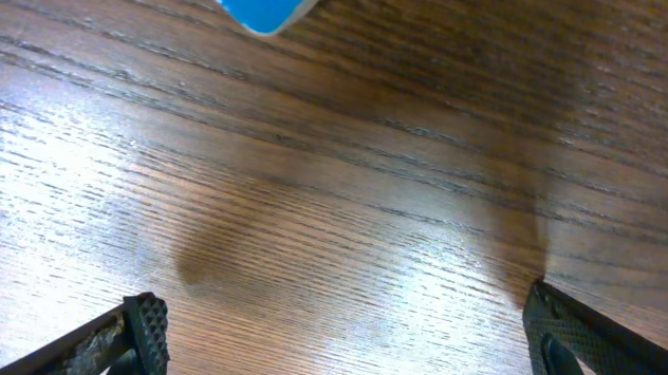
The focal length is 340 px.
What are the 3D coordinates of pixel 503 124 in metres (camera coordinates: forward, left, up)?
(0.072, -0.036, 0.013)

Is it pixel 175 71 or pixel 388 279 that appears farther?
pixel 388 279

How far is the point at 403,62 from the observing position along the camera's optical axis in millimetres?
67

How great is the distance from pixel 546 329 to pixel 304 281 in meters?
0.06

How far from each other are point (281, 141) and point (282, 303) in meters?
0.05

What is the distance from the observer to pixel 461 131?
0.07 meters

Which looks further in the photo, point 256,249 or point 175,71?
point 256,249

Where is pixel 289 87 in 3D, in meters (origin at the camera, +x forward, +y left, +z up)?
(0.071, 0.009, 0.021)

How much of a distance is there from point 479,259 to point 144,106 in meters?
0.09

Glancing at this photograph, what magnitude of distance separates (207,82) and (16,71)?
4.1cm

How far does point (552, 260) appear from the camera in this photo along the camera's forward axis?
9.0 centimetres

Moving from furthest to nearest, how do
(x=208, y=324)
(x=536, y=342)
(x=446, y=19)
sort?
1. (x=208, y=324)
2. (x=536, y=342)
3. (x=446, y=19)

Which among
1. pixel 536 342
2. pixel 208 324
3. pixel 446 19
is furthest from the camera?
pixel 208 324

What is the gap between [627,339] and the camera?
2.50 inches

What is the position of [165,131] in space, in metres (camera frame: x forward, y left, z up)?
(0.077, 0.038, 0.013)

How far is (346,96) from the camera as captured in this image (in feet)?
0.23

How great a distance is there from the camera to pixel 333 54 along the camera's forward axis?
67mm

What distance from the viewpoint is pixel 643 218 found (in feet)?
0.27

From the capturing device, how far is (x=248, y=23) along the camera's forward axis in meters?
0.04

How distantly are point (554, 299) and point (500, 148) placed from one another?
0.131ft

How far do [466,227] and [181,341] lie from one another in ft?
0.33

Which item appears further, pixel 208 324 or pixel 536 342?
pixel 208 324

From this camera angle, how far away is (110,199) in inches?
3.44
